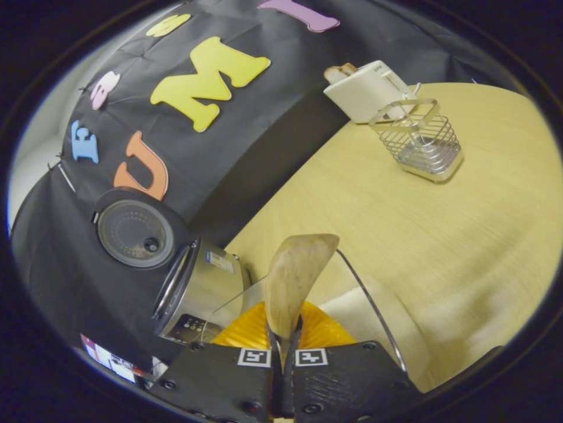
I'm checking: pixel (131, 208) further than 74 cm from the camera?
Nope
For this image, is the camera closer to pixel (302, 93) or not, when compared with pixel (355, 241)?
Nope
Find the depth of pixel (219, 124). Roughly is fine. Tell me briefly.
Maybe 55 cm.
Find which of pixel (152, 180) and pixel (319, 328) lies farther from the camera. Tell me briefly.
Pixel (152, 180) is farther.
